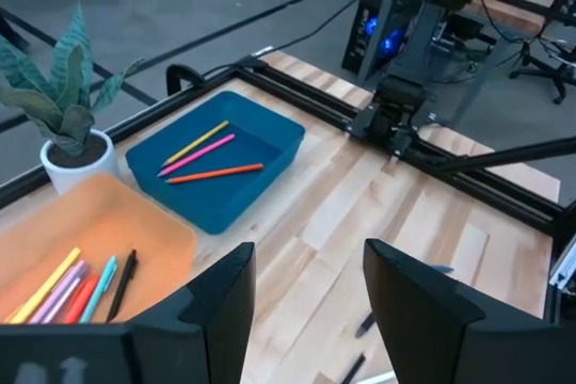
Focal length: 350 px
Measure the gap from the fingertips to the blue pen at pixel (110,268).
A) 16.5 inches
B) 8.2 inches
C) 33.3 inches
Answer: A
